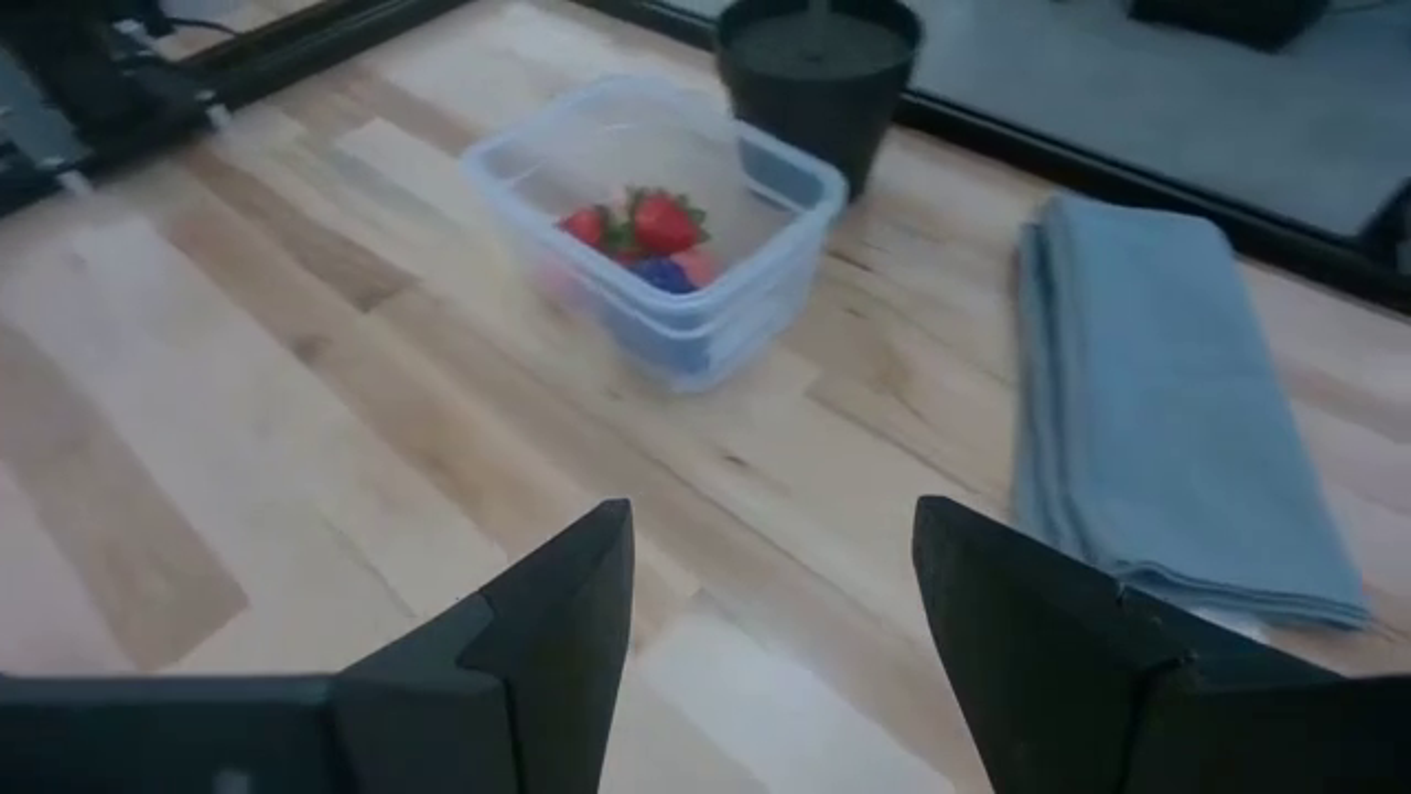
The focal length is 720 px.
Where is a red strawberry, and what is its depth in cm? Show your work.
Pixel: (664, 219)
Edge pixels: (629, 222), (699, 222)
Size in pixels = 699 − 629 = 70 px
Physical size ≈ 4.0 cm
Distance = focal length × physical size ÷ size in pixels = 720 × 4.0 ÷ 70 = 41.1 cm
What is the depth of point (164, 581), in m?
0.32
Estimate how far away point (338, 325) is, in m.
0.41
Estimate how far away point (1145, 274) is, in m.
0.38
